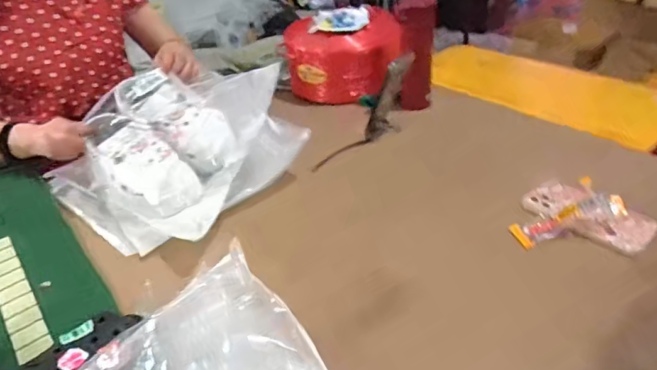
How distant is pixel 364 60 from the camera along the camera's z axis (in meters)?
0.96

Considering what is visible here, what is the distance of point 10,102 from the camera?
0.94 meters

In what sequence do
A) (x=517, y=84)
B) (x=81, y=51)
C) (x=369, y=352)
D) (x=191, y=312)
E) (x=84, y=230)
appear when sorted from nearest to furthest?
1. (x=191, y=312)
2. (x=369, y=352)
3. (x=84, y=230)
4. (x=81, y=51)
5. (x=517, y=84)

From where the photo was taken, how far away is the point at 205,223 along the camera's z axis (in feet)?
2.13

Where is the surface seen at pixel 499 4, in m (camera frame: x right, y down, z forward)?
(0.890, -0.938, 2.487)

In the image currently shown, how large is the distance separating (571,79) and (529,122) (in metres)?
0.45

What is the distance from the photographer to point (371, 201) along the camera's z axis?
1001 millimetres

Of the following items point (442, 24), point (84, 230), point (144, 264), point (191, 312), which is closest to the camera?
point (191, 312)

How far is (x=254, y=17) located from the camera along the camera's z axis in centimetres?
231.7

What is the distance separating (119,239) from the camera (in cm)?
71.2

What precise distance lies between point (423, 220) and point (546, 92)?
685mm

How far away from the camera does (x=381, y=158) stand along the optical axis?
982 mm

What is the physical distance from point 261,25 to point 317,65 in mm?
1494

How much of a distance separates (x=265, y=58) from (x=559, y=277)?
0.83m

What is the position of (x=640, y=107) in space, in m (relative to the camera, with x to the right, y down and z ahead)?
(0.648, -0.160, 0.990)

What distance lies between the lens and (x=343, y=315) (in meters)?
0.53

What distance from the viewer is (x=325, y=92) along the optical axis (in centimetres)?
100.7

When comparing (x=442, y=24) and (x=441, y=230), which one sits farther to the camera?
(x=442, y=24)

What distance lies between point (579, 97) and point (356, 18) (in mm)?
615

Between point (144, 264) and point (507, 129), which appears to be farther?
point (507, 129)

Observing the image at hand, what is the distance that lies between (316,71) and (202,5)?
1.54m

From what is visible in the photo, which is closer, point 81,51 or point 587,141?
point 587,141

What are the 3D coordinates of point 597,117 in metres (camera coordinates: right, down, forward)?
(0.646, -0.161, 1.146)
